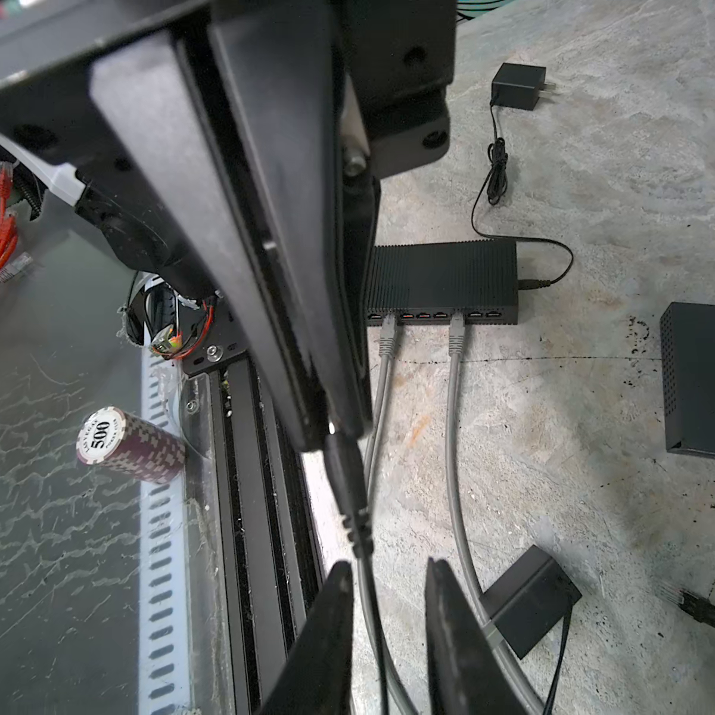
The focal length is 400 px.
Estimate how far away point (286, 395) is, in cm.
8.3
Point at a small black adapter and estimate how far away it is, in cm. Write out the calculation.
Pixel: (520, 80)
Endpoints: (492, 82), (542, 89)
Apparent size = √((542 − 492)² + (89 − 82)²) = 50 px
Actual size ≈ 5.3 cm
Depth = focal length × actual size / apparent size = 400 × 5.3 / 50 = 42.4 cm
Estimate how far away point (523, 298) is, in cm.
34.8
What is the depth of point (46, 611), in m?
0.32
